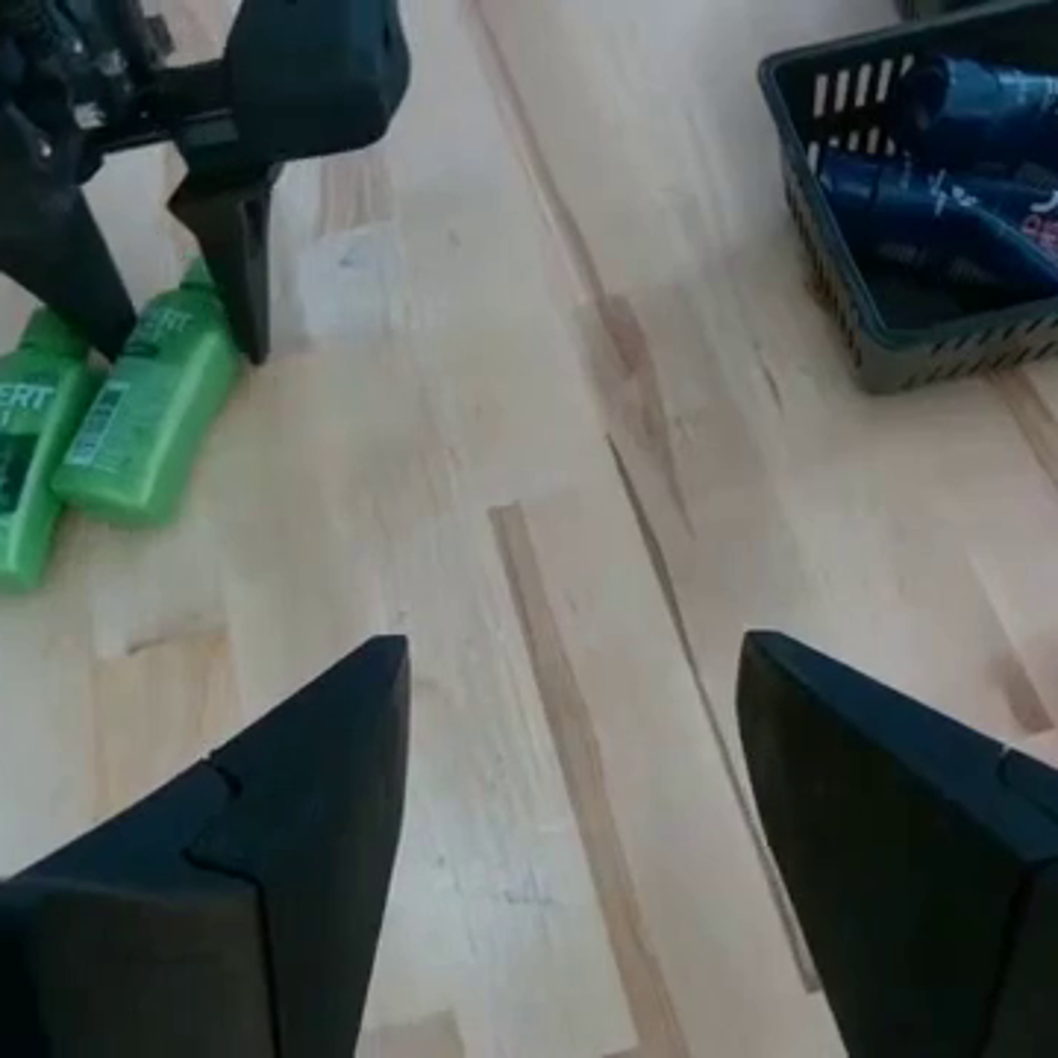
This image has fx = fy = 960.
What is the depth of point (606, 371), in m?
0.318
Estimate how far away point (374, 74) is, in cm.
24.7
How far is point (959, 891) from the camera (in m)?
0.070
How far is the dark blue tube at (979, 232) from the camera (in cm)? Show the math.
Actual span ~ 3.2 cm
Edge pixels: (972, 283), (987, 181)
Span in pixels = sqrt((987 - 972)**2 + (283 - 181)**2) = 103 px
Depth = focal length * actual span / span in pixels = 960 * 3.2 / 103 = 29.8 cm
